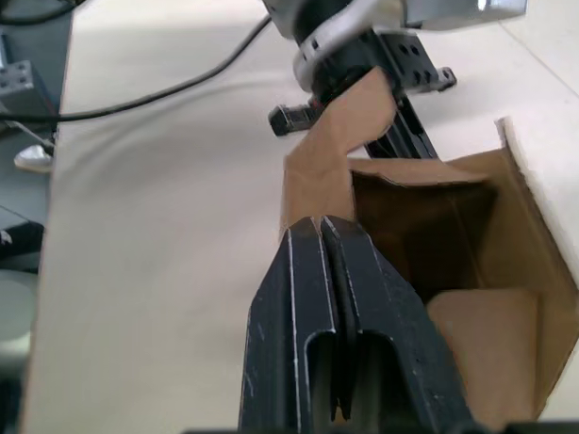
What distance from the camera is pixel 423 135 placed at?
172 millimetres

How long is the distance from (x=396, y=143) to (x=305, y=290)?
0.112 meters

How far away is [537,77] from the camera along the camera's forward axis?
0.316 m

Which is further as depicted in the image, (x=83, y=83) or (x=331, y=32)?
(x=83, y=83)

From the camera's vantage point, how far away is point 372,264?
0.070 m

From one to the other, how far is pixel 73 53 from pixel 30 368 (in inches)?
9.85

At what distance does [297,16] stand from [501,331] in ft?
0.525

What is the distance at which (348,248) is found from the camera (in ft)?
0.238

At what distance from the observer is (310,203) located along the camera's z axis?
11.4 centimetres

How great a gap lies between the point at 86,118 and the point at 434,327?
0.916 ft

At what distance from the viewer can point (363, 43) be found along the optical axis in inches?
6.53

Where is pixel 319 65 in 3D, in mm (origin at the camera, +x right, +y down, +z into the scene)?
(14, -71, 171)

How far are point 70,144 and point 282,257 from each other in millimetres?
241

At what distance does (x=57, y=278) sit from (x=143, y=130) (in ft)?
0.375

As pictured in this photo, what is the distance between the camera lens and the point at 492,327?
8.9 centimetres

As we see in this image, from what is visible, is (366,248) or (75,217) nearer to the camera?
(366,248)

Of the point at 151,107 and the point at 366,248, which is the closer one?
the point at 366,248

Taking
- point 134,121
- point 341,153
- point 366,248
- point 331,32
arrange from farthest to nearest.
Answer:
1. point 134,121
2. point 331,32
3. point 341,153
4. point 366,248

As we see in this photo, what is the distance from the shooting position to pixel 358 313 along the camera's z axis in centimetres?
6.0

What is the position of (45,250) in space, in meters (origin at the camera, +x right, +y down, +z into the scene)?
(-0.143, 0.020, 0.213)

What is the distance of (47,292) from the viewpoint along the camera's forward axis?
20.1 centimetres

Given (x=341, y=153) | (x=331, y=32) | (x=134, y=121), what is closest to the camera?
(x=341, y=153)

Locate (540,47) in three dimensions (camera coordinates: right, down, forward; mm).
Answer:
(234, -158, 340)
